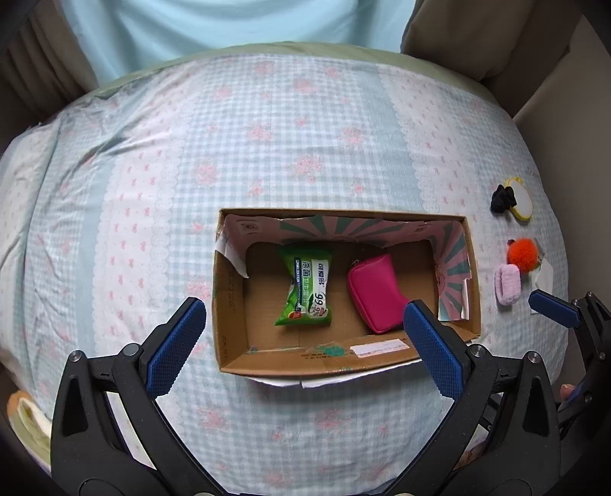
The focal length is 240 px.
**Question:** To pick up the pink pouch at (x=376, y=293), how wide is it across?
**Answer:** 6.3 centimetres

